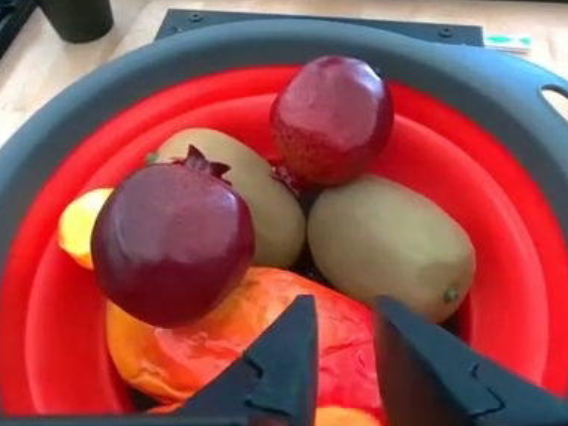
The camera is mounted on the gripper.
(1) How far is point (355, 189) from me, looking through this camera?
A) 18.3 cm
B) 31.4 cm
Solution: A)
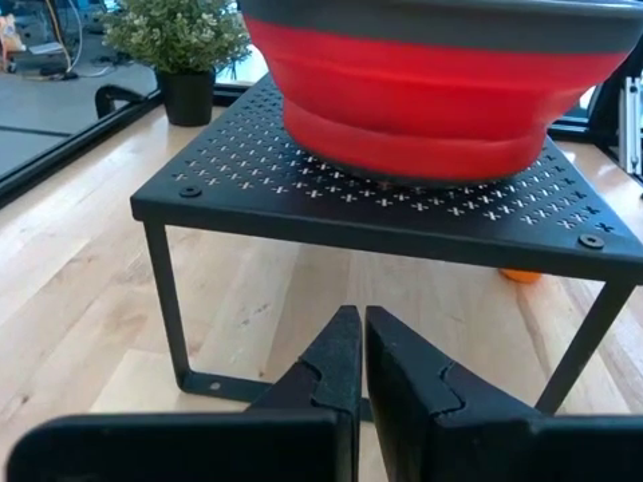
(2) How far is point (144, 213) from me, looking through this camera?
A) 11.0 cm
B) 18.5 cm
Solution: B)
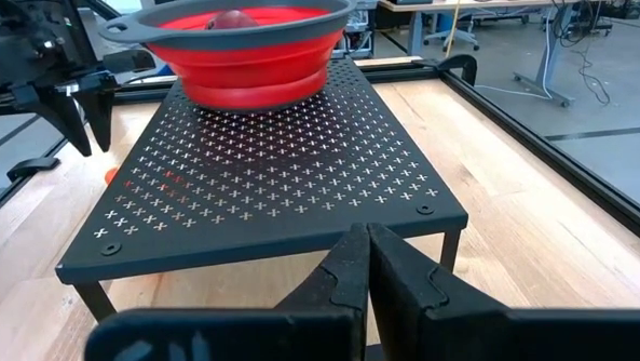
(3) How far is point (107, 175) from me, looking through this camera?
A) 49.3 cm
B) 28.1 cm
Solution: A)
